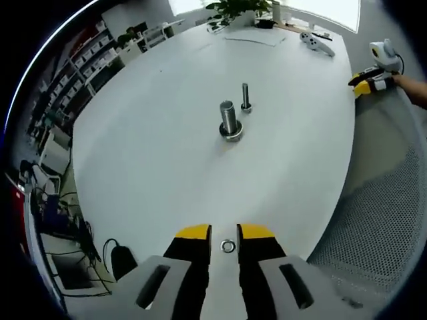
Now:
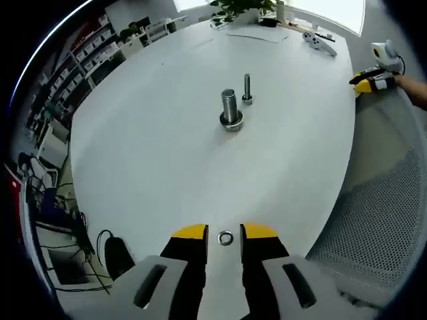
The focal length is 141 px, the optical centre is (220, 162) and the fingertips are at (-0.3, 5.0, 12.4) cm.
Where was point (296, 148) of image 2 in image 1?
[296, 154]
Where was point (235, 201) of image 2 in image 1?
[236, 207]
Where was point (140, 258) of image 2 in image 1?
[142, 259]
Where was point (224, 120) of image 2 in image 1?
[224, 131]
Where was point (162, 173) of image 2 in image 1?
[164, 182]
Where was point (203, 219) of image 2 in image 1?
[205, 221]
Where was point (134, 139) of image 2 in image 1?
[135, 147]
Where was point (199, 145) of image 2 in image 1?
[199, 155]
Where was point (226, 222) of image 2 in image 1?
[227, 226]
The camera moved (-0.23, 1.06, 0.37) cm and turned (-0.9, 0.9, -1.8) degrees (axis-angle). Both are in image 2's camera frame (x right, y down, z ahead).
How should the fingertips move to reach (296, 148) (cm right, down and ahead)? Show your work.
In image 1: (296, 154)
Lens distortion: too large to triangulate
Estimated depth ≈ 19.3 cm
Right of the camera ≈ 11.6 cm
Down from the camera ≈ -2.1 cm
Offset = (right, down, depth) − fingertips = (11.6, -2.1, 19.3) − (-0.3, 5.0, 12.4) = (11.9, -7.1, 6.9) cm
Between the fingers? no
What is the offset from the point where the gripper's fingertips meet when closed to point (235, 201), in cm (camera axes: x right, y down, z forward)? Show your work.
In image 1: (236, 207)
Lens distortion: small
Without the rotation = (236, 207) rotated by (0.9, -0.9, 1.8) degrees = (232, 205)
Disparity in y = 205 − 201 = 4 px, too small to triangulate
Estimated depth ≈ 17.8 cm
Right of the camera ≈ 1.9 cm
Down from the camera ≈ 5.1 cm
Offset = (right, down, depth) − fingertips = (1.9, 5.1, 17.8) − (-0.3, 5.0, 12.4) = (2.2, 0.1, 5.4) cm
Between the fingers? no
